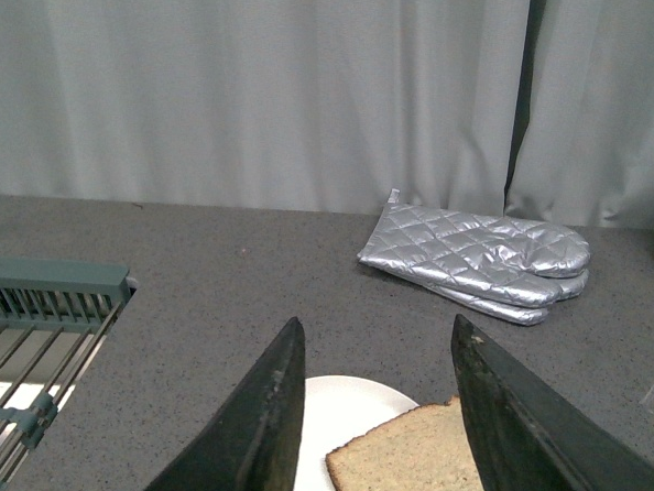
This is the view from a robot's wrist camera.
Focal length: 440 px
**Question:** distance camera the surface at (x=249, y=157)
A. 0.620 meters
B. 0.407 meters
**Answer:** A

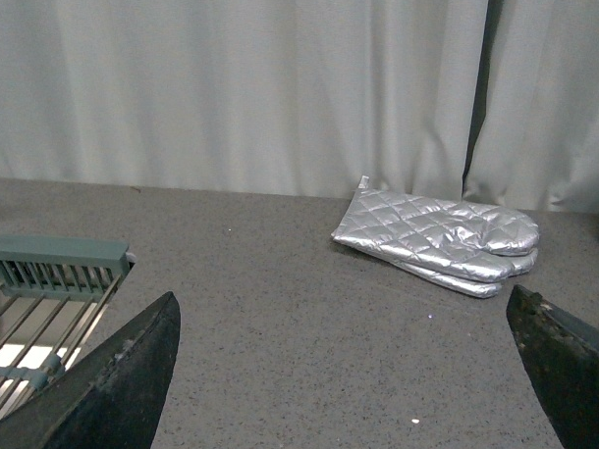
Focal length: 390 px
**Question:** distance camera the surface at (x=20, y=9)
A. 0.538 meters
B. 1.051 meters
C. 2.054 meters
**Answer:** A

